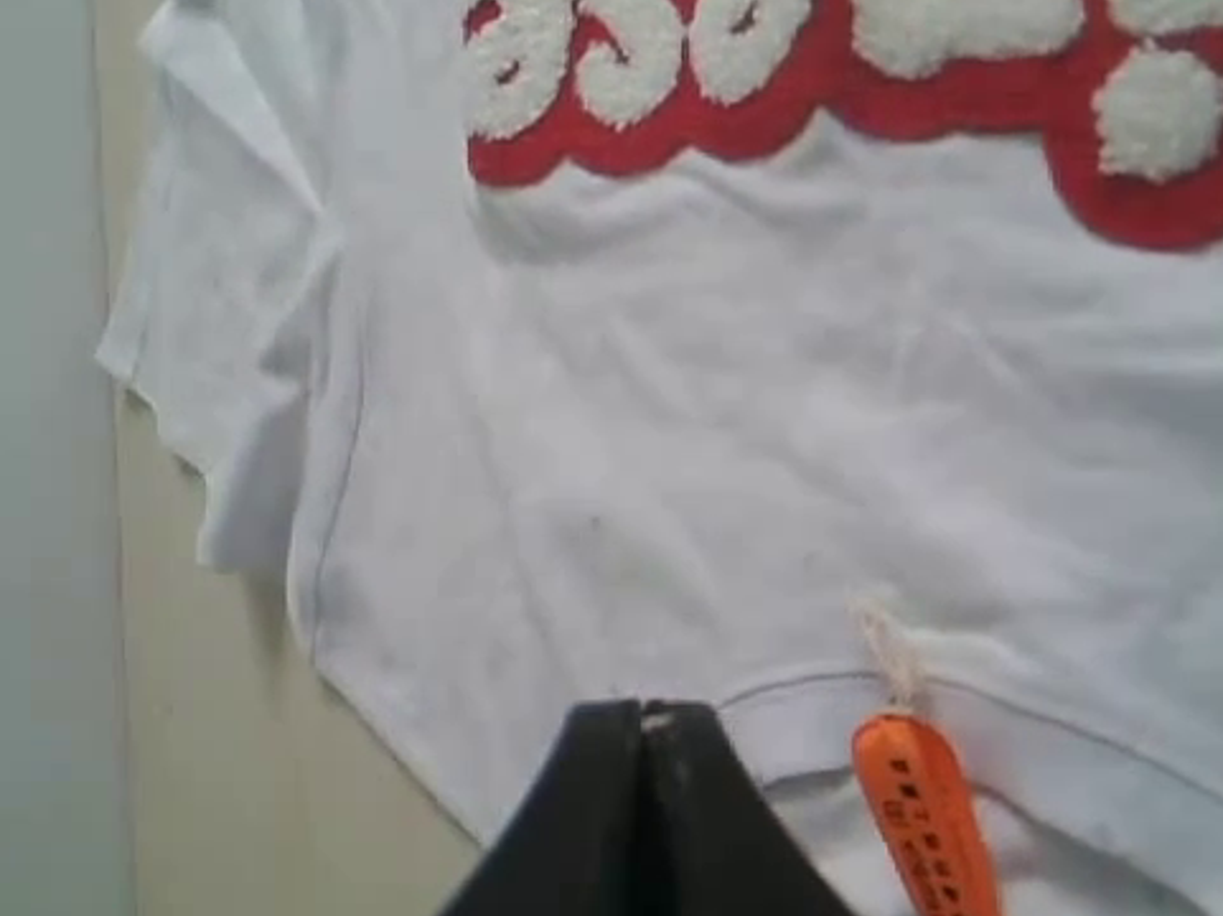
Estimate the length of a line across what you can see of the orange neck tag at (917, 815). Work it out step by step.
Physical span ≈ 1.7 cm
Edge pixels: (881, 832), (972, 792)
Apparent span = √((972 - 881)² + (832 - 792)²) = 99 px
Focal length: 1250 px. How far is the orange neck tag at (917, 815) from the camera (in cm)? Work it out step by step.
Depth = focal length × physical span / apparent span = 1250 × 1.7 / 99 = 21.5 cm
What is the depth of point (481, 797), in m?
0.345
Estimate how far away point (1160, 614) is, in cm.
20.0
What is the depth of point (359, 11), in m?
0.354
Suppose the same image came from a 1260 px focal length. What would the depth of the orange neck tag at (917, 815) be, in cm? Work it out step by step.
Depth = focal length × physical span / apparent span = 1260 × 1.7 / 99 = 21.6 cm
